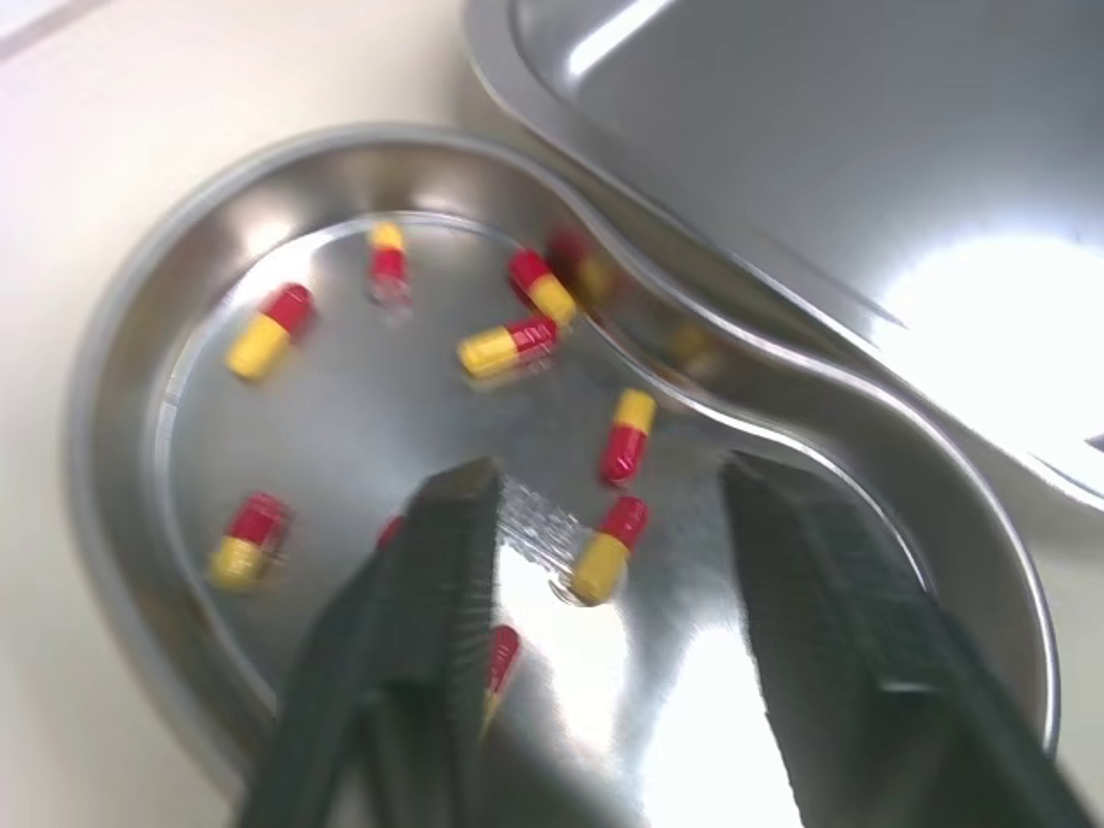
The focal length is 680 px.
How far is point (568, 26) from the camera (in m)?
0.174
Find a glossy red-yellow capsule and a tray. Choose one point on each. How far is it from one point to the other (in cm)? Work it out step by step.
Glossy red-yellow capsule: pixel (599, 568), depth ~ 12.6 cm
Tray: pixel (639, 677), depth ~ 12.2 cm
Gap across the image ~ 2.0 cm
Depth gap = 12.6 - 12.2 = 0.4 cm
Straight-line distance = sqrt(gap across the image**2 + depth gap**2) = sqrt(2.0**2 + 0.4**2) = 2.0 cm
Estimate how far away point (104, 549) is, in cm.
10.3
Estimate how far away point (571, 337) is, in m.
0.147
